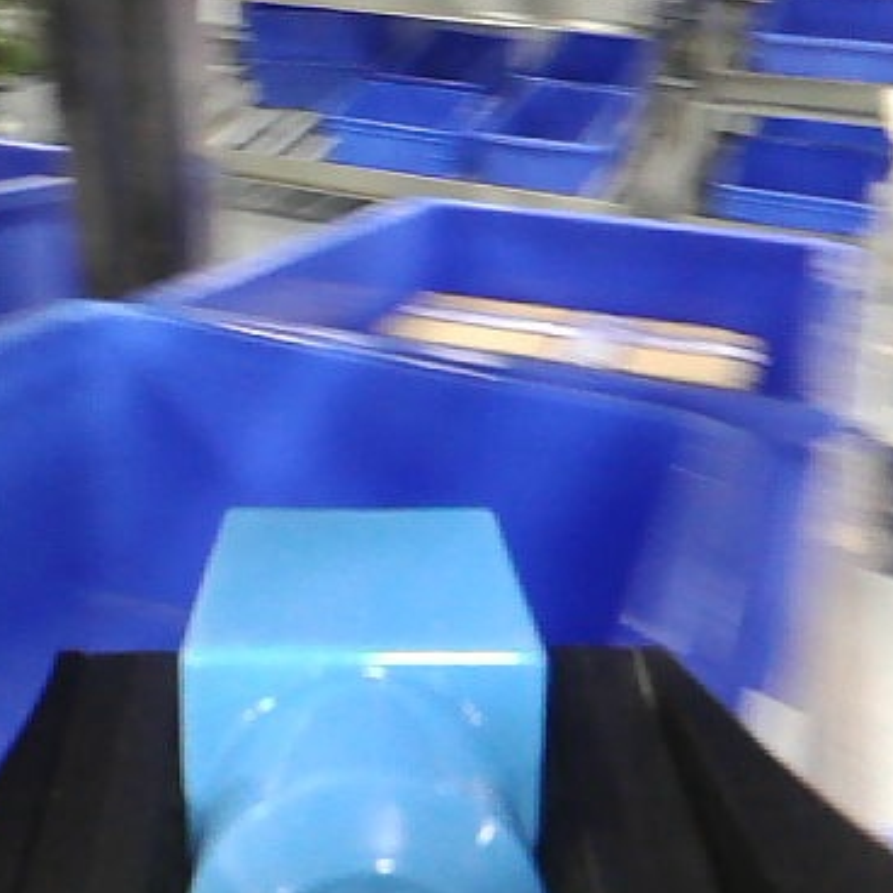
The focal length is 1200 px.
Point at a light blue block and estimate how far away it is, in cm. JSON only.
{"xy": [362, 697], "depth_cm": 9.7}
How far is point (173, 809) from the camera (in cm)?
9.2
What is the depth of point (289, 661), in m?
0.097
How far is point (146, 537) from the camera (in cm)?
59.2
